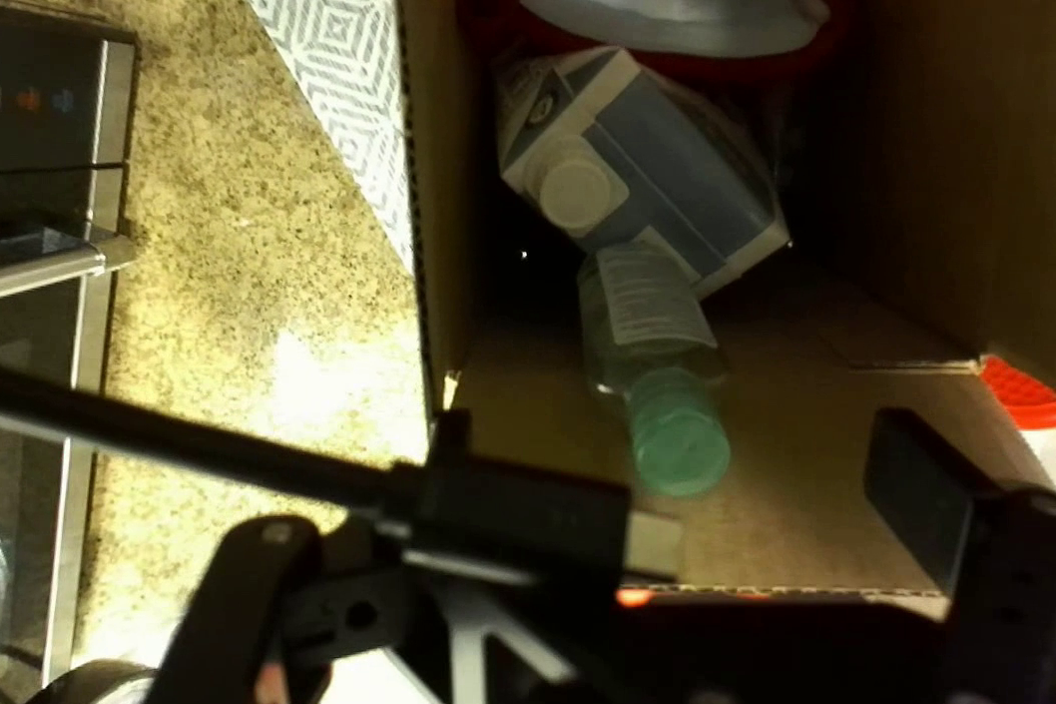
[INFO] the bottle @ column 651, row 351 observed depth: 19.9 cm
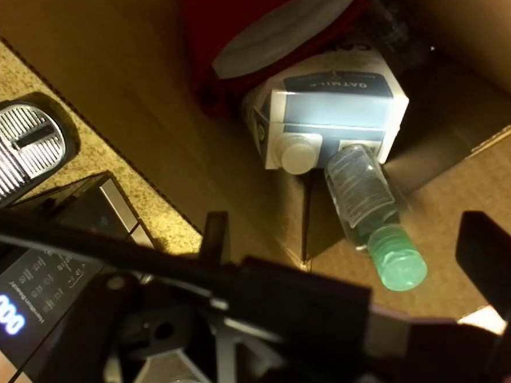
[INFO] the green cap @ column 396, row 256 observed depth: 20.6 cm
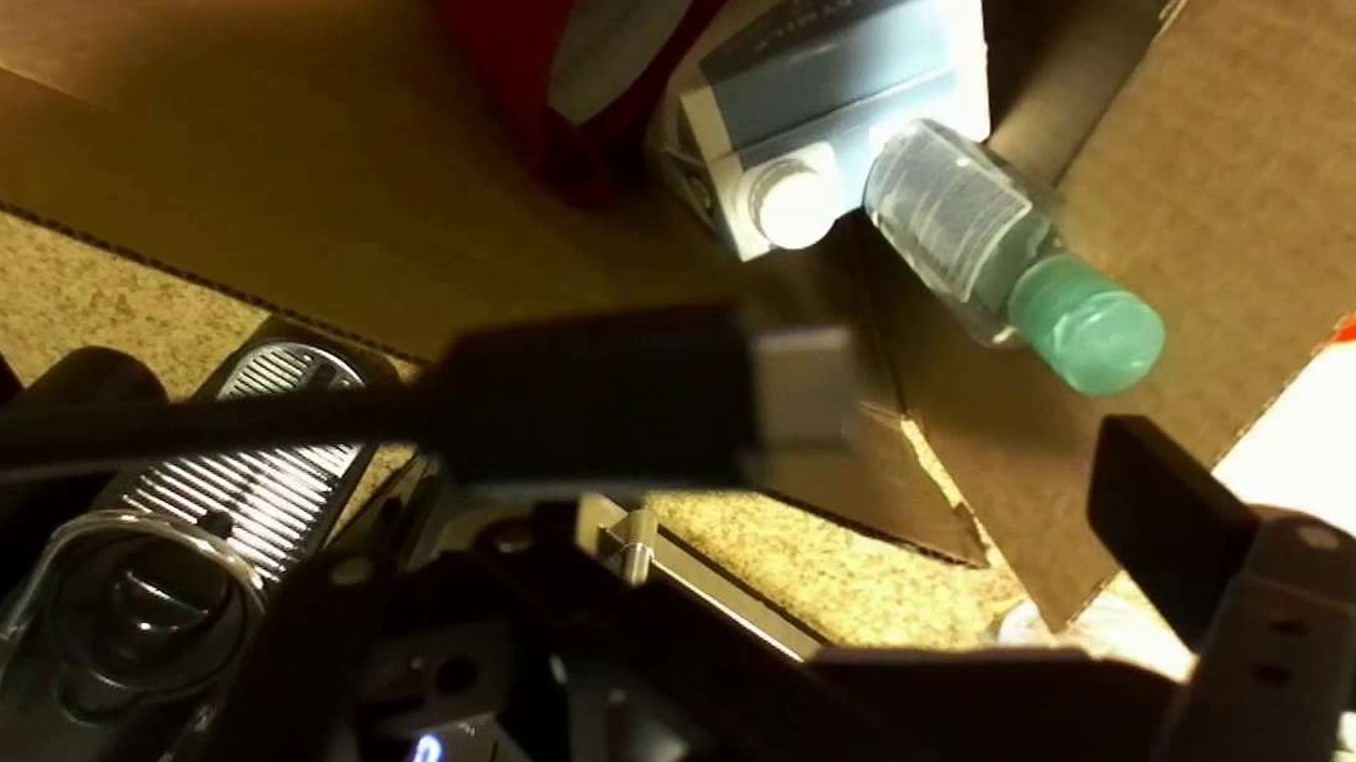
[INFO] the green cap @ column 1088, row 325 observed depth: 19.3 cm
